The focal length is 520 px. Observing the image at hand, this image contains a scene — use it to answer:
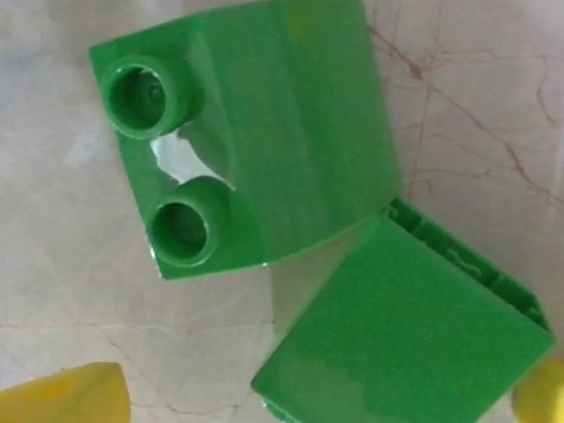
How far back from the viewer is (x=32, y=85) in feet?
0.327

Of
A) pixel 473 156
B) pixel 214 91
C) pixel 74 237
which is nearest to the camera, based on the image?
pixel 214 91

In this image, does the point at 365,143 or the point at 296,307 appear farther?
the point at 296,307

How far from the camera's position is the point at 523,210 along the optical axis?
83 mm

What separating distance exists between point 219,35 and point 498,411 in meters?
0.082

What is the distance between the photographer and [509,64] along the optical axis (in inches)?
3.02

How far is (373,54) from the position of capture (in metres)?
0.081

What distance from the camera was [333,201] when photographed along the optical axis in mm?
71

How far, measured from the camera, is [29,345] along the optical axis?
11.9 cm

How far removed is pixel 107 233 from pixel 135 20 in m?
0.041

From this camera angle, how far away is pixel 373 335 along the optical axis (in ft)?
0.259

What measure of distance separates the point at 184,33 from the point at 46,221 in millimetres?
65

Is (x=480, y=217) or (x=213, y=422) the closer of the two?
(x=480, y=217)

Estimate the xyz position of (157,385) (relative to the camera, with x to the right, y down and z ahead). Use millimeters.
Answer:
(-26, 37, 113)

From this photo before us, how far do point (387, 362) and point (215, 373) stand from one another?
42 millimetres

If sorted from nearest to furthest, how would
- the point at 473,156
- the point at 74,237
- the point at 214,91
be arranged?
the point at 214,91 < the point at 473,156 < the point at 74,237

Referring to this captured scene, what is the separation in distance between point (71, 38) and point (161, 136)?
47 millimetres

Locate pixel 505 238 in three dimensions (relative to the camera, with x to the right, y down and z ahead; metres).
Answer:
(0.037, 0.005, 0.085)

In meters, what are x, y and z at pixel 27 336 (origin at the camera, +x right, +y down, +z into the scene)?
(-0.056, 0.028, 0.119)

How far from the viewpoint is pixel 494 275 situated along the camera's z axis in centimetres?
8.4

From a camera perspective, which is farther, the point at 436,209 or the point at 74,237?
the point at 74,237

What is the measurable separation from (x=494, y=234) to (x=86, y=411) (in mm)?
70

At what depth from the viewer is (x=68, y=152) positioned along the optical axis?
102 mm
